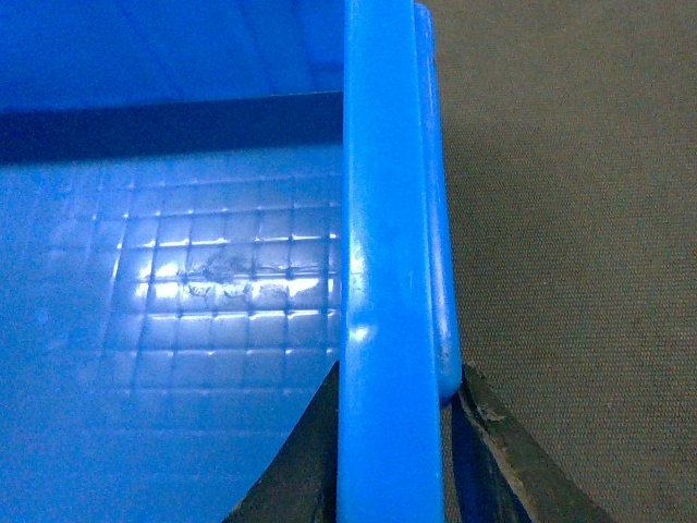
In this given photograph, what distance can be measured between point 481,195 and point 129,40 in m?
0.224

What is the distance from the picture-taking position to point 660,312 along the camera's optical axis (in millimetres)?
229

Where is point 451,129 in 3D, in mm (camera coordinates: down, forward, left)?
(-93, 287, -62)

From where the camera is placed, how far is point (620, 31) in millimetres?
307

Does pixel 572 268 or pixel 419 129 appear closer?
pixel 419 129

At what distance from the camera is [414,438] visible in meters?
0.066

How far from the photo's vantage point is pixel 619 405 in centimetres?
21.5

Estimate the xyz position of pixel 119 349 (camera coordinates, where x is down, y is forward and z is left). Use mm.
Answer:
(43, 238, 130)

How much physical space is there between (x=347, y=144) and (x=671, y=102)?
29.7cm

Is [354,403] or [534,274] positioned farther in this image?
[534,274]

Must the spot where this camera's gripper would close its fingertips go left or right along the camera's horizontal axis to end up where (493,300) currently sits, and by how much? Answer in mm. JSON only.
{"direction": "right", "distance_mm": 67}

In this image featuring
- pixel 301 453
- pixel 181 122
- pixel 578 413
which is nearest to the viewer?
pixel 301 453

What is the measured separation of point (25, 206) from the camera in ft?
0.914

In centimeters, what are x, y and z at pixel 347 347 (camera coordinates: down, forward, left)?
(1.2, 6.9, 0.1)

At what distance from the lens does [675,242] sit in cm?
24.3

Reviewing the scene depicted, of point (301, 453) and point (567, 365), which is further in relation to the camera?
point (567, 365)

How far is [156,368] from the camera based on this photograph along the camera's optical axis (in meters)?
0.232

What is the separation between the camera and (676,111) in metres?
0.276

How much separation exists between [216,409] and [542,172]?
0.232 metres

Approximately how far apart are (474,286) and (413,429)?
0.188 m

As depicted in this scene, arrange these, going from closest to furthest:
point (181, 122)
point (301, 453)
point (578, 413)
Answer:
point (301, 453)
point (578, 413)
point (181, 122)

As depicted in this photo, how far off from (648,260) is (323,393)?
0.235 meters

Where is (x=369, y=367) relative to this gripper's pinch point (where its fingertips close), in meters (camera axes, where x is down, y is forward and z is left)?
(-0.008, -0.033, 0.007)

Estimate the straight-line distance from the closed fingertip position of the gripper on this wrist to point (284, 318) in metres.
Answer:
0.141

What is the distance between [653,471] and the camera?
204mm

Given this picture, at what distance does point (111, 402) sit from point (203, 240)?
0.326 feet

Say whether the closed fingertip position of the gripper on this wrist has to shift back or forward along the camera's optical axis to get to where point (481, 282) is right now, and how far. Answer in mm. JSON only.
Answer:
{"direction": "forward", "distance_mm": 144}
